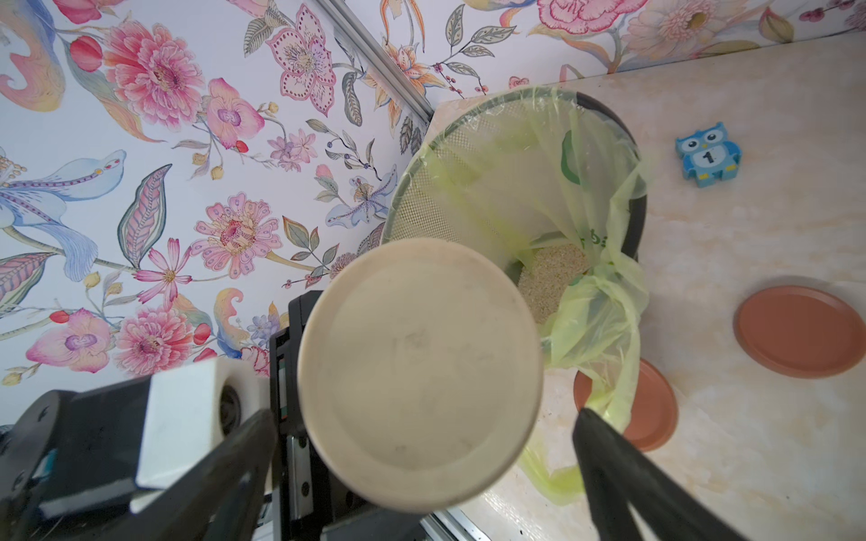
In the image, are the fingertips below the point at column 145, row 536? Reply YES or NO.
NO
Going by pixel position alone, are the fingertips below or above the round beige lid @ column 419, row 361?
Below
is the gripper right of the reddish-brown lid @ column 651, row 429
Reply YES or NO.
NO
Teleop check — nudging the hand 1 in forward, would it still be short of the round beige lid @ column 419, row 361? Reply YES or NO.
NO
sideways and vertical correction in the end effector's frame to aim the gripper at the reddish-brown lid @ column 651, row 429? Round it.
Right 20 cm; down 16 cm
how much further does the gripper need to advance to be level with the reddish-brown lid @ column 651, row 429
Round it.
Approximately 11 cm
